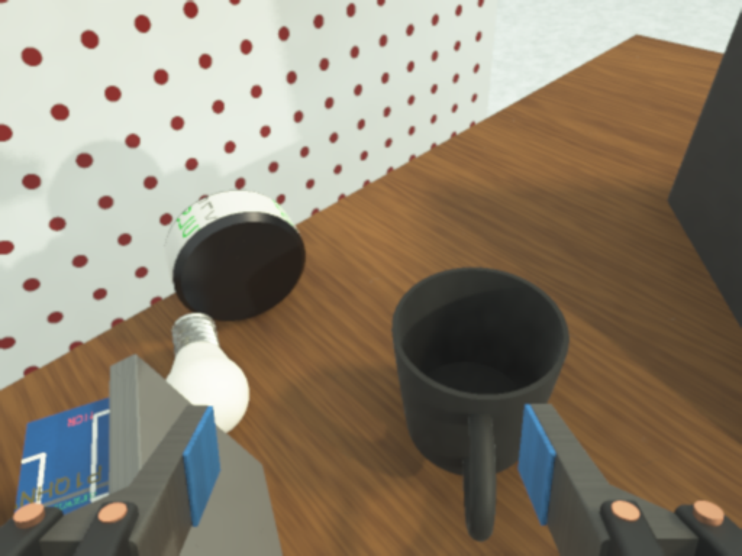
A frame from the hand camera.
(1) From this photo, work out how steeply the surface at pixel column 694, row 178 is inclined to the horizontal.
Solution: 90°
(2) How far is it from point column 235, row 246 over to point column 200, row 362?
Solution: 7.4 centimetres
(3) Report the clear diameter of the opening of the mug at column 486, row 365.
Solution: 7.4 centimetres
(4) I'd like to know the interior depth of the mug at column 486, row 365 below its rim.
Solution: 7.1 centimetres
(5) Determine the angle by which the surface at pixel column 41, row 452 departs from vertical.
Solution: 90°
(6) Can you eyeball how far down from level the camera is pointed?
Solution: 43°
